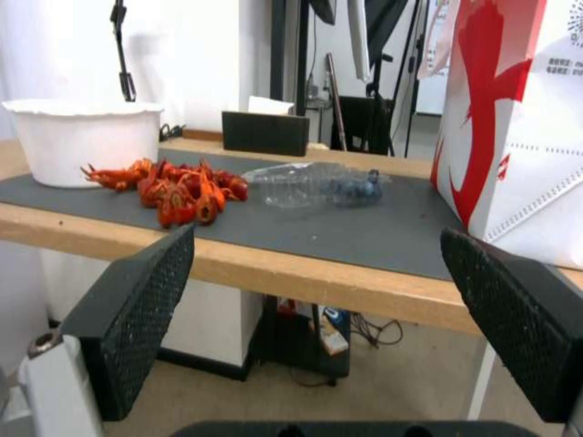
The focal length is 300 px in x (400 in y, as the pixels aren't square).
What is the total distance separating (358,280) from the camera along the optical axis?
0.29 m

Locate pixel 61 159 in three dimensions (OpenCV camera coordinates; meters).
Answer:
(-0.343, -0.068, 0.425)

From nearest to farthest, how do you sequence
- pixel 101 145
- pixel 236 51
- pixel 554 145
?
1. pixel 554 145
2. pixel 101 145
3. pixel 236 51

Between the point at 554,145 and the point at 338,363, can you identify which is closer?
the point at 554,145

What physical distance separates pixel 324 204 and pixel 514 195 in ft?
0.78

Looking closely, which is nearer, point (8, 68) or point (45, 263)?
point (8, 68)

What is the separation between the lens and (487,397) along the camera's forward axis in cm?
123.6

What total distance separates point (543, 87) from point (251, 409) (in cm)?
110.7

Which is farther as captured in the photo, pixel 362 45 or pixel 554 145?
pixel 362 45

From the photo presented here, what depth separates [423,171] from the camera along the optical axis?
711mm

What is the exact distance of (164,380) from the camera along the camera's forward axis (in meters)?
1.17

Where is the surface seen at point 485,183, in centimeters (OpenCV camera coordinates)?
(22.9, -3.4, 34.6)

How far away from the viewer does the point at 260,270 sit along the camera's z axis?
294 millimetres

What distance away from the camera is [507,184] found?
1.063 feet

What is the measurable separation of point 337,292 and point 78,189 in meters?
0.42

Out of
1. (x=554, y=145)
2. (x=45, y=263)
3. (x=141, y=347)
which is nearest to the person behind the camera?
(x=141, y=347)

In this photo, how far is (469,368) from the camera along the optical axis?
4.445ft

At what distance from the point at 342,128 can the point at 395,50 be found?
2.121 ft

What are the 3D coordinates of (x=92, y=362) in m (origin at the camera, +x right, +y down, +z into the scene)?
(-0.047, 0.025, 0.067)

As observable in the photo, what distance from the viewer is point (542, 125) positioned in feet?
1.00

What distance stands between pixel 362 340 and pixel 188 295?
0.84 m

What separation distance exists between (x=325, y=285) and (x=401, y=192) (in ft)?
1.06

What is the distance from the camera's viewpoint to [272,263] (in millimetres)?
303
